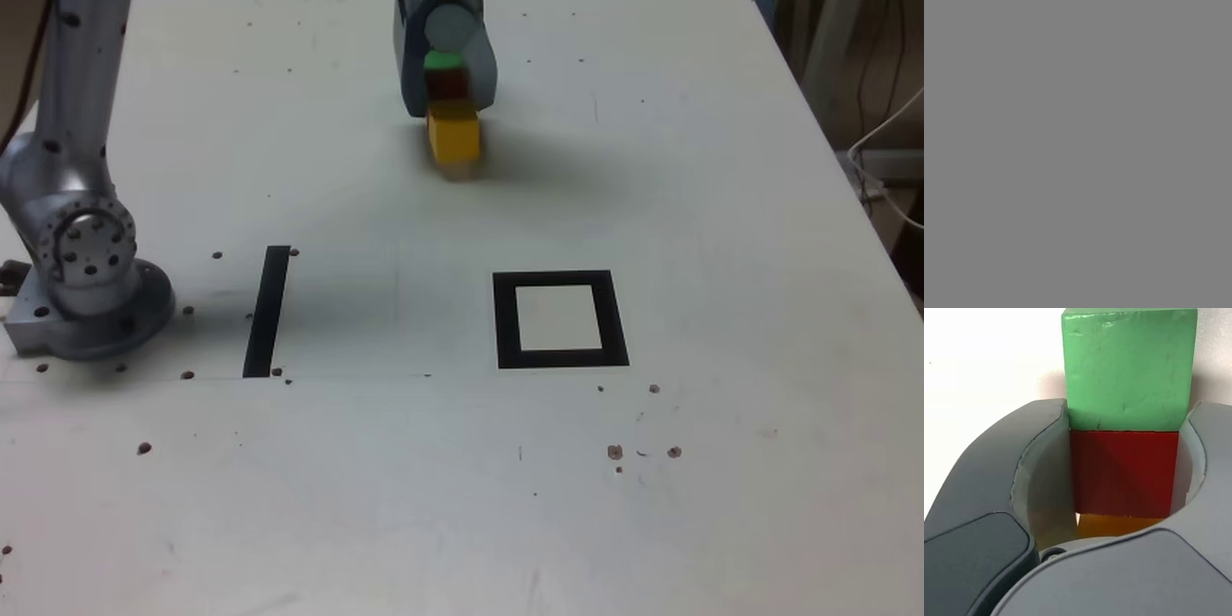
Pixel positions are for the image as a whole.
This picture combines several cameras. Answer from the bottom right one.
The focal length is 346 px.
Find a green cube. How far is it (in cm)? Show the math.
Location: (1130, 357)
Endpoints: (1064, 360), (1192, 360)
Size in the image = 1192 − 1064 = 128 px
True size ≈ 3.8 cm
Distance from the camera = focal length × true size ÷ size in the image = 346 × 3.8 ÷ 128 = 10.3 cm
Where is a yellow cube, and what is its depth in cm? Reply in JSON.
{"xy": [1115, 524], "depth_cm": 13.0}
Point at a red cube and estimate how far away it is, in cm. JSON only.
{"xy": [1123, 474], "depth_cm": 11.9}
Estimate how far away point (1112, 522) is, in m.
0.129
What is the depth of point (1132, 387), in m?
0.105
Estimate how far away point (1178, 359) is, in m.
0.099
